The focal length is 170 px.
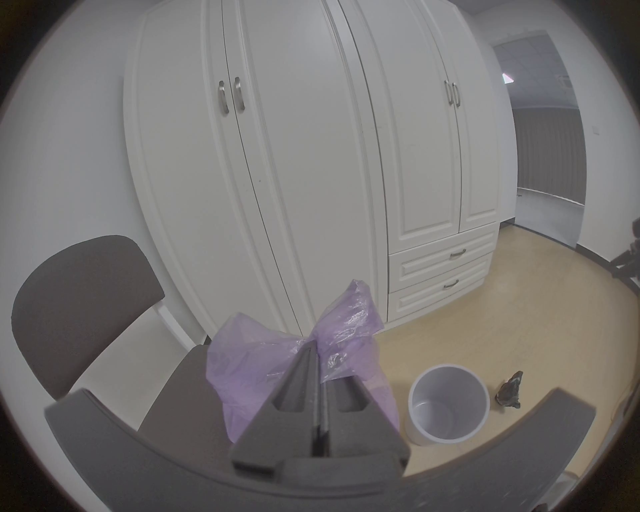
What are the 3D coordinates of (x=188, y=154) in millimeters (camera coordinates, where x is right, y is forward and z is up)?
(-376, 376, 294)

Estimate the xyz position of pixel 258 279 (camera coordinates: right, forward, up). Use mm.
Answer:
(-207, 569, -76)

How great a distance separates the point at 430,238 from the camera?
2.091ft

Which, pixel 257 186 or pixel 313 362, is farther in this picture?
pixel 257 186

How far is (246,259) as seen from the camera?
0.535 meters

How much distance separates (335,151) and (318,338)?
1.680 feet

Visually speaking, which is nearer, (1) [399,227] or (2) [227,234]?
(2) [227,234]

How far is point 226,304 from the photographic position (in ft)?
1.920

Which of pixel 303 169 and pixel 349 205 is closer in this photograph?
pixel 303 169

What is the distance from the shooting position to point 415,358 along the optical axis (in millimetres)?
638

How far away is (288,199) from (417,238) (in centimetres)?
50.5

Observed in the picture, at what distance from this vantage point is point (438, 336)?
698 millimetres

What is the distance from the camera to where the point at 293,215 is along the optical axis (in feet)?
1.669

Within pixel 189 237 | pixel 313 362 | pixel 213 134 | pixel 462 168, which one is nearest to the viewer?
pixel 313 362

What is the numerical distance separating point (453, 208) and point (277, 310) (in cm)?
83.8

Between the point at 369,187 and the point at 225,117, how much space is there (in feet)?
1.563

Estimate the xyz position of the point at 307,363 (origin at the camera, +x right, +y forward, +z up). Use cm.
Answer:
(-0.5, 6.7, -4.6)

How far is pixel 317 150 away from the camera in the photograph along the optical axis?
17.58 inches

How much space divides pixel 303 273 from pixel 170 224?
18.74 inches

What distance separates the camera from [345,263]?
60.7cm

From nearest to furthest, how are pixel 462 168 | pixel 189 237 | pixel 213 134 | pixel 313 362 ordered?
pixel 313 362
pixel 213 134
pixel 189 237
pixel 462 168

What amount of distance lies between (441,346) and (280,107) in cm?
110.6

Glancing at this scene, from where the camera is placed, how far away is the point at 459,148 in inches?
19.92
